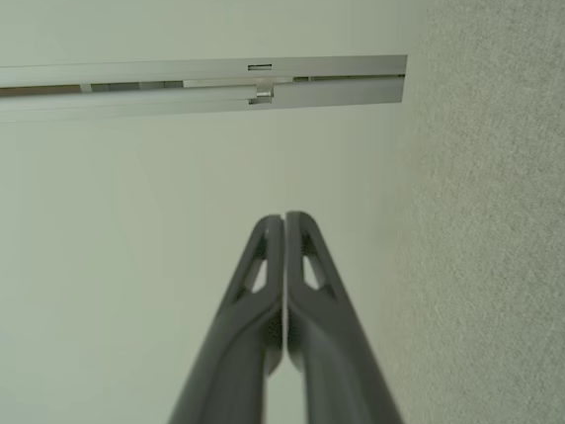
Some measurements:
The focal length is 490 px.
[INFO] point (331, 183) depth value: 82.6 centimeters.
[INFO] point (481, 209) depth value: 27.3 centimeters.
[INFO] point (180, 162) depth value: 77.1 centimeters.
